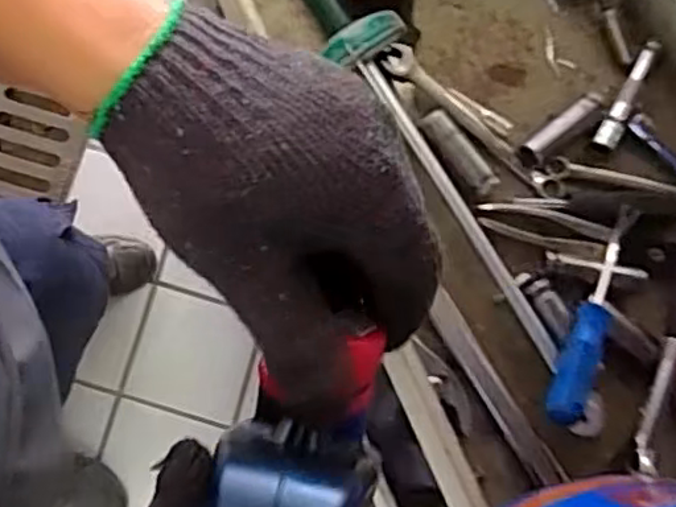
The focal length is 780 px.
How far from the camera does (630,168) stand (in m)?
0.725

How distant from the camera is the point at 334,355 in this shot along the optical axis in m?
0.263

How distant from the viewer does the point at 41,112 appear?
1386mm

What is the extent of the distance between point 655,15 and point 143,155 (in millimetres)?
629

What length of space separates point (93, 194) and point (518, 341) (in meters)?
0.919

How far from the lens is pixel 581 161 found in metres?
0.716

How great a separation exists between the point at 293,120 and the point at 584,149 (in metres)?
0.517

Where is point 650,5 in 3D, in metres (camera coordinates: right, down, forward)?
(0.278, -0.225, 0.742)

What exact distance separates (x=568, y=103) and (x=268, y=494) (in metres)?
0.555

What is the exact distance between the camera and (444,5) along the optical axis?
2.371 ft

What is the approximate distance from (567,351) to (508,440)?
8.3 cm

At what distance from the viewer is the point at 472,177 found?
677 mm

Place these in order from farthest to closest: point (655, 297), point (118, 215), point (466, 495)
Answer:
1. point (118, 215)
2. point (655, 297)
3. point (466, 495)

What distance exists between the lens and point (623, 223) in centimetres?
69.8

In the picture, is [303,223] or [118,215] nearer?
[303,223]

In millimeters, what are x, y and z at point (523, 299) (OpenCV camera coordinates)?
(149, 37, 672)

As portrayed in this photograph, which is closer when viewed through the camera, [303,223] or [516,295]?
[303,223]

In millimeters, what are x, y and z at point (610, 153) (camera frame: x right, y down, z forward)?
(235, -89, 721)

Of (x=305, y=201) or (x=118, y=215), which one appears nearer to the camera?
(x=305, y=201)

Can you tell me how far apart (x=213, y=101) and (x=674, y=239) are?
1.868 ft

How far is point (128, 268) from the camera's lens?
1.358 m

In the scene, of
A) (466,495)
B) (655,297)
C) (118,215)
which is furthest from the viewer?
(118,215)

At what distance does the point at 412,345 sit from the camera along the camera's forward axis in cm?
64.5
